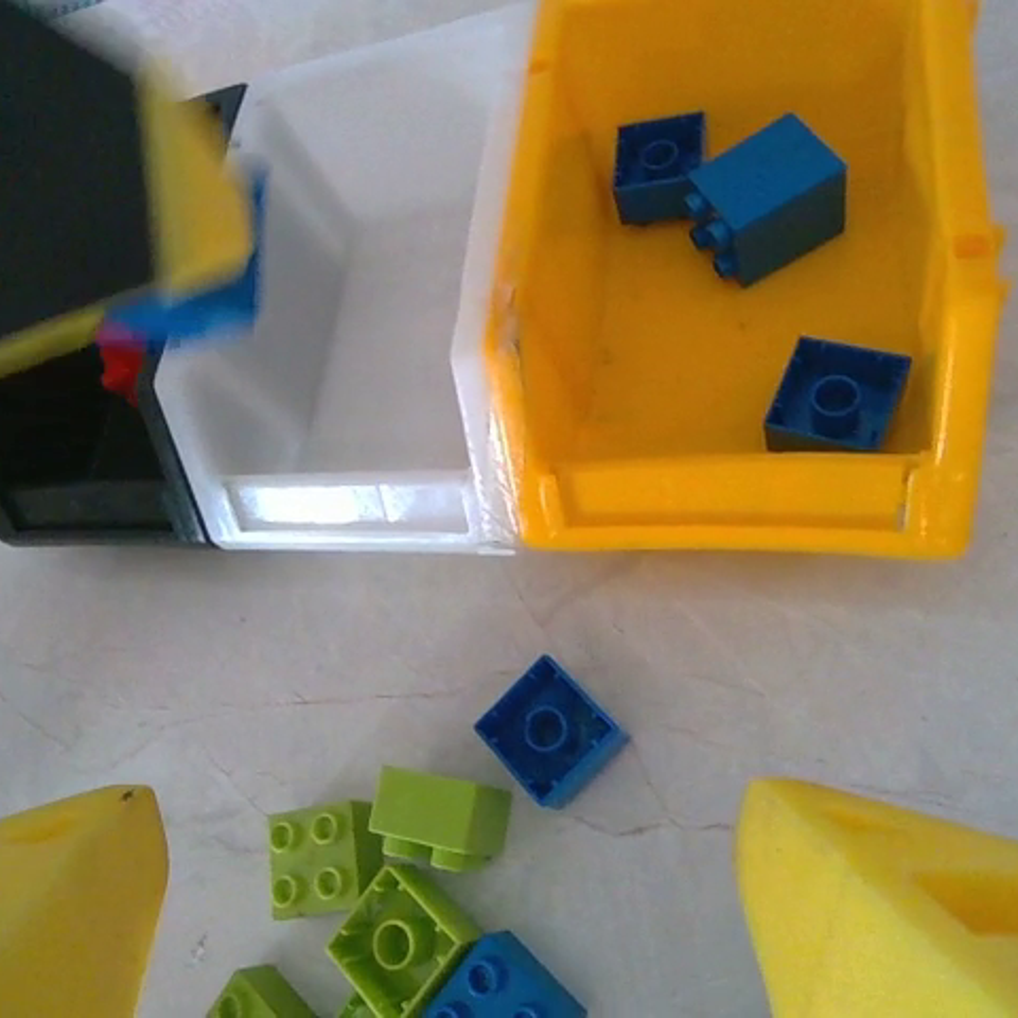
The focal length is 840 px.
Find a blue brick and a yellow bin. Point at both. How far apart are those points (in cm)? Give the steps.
Blue brick: at (550, 732), depth ~ 24.8 cm
Yellow bin: at (639, 365), depth ~ 29.5 cm
Difference in the image plane ~ 12.4 cm
Depth difference = 29.5 - 24.8 = 4.7 cm
Distance = sqrt(difference in the image plane**2 + depth difference**2) = sqrt(12.4**2 + 4.7**2) = 13.3 cm
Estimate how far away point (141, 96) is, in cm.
12.5
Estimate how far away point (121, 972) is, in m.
0.083
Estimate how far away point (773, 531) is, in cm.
22.7
